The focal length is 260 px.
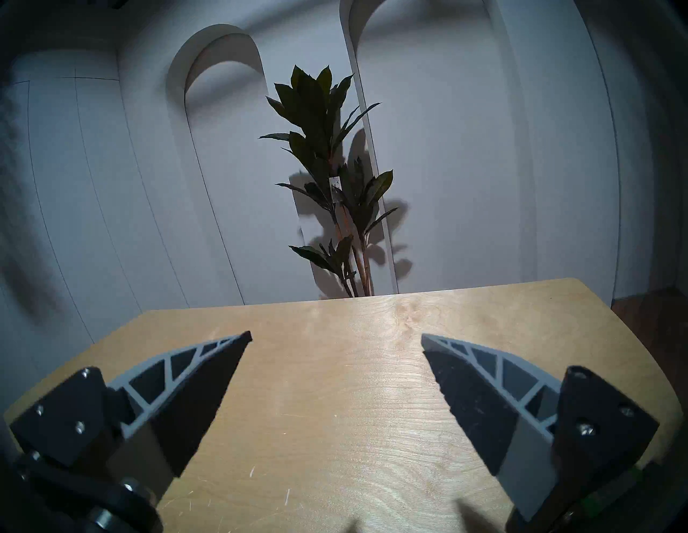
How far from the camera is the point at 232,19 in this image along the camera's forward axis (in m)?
1.282

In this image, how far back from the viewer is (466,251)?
5.161ft

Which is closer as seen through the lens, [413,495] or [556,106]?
[413,495]

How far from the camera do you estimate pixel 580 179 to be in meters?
1.097

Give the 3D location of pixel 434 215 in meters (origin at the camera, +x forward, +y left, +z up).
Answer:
(1.559, -0.586, 0.302)

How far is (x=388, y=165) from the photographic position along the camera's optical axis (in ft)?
5.063

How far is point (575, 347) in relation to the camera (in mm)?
285

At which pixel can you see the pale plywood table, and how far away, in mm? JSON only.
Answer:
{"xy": [334, 428], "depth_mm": 280}

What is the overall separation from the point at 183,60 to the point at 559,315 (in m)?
2.371

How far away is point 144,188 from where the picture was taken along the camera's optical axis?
6.075ft

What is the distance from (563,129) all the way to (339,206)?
1.199 meters

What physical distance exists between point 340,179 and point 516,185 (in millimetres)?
999

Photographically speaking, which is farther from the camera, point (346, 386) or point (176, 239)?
point (176, 239)

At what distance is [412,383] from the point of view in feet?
1.042

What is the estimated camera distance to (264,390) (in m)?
0.367

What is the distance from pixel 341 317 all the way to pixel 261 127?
5.302 ft

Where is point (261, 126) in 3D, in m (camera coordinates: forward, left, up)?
(1.660, 0.505, 0.917)

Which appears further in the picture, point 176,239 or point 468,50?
point 176,239
